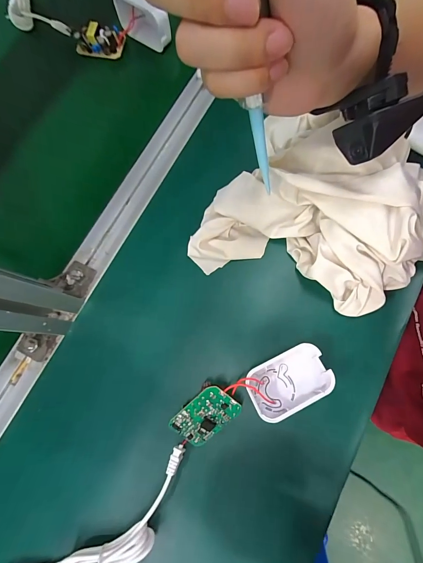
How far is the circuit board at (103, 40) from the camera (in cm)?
37.1
